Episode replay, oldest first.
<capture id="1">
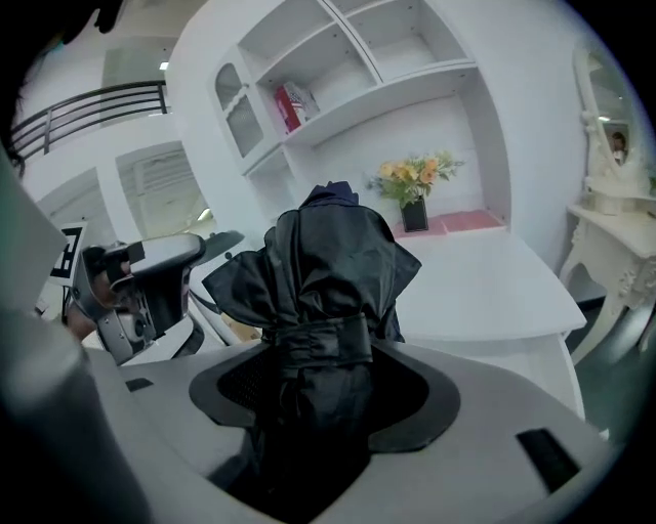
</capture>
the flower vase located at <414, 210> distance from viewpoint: 50.0cm.
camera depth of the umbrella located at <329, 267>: 9.5cm.
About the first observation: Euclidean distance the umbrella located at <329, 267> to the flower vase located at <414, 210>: 54.7cm.
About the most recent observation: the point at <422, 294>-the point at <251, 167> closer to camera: The point at <422, 294>.
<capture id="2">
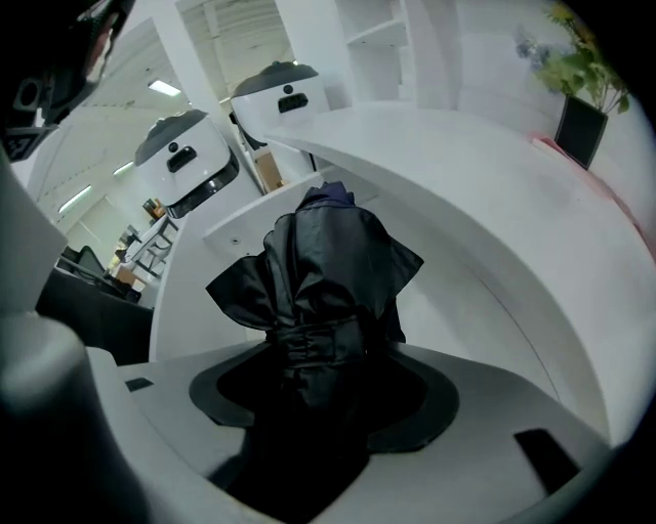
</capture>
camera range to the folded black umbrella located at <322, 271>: 9.2cm.
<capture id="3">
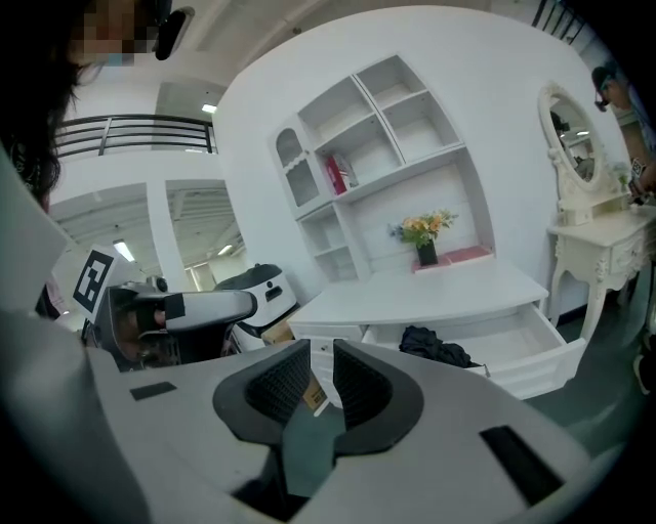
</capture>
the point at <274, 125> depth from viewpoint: 112.0cm.
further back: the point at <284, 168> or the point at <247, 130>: The point at <247, 130>.
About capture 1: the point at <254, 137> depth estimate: 54.3cm.
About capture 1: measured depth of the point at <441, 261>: 37.0cm.
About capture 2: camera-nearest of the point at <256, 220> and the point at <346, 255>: The point at <346, 255>.
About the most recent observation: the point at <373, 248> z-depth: 103.3cm.
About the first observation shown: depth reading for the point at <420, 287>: 32.8cm.
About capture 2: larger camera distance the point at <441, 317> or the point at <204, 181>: The point at <204, 181>.
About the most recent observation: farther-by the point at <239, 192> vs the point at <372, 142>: 79.8cm.
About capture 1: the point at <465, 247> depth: 37.3cm.
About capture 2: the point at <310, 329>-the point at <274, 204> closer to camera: The point at <310, 329>.
